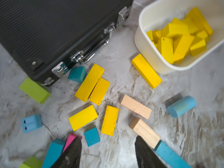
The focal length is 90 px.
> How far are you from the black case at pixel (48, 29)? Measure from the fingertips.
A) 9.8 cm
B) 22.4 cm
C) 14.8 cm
B) 22.4 cm
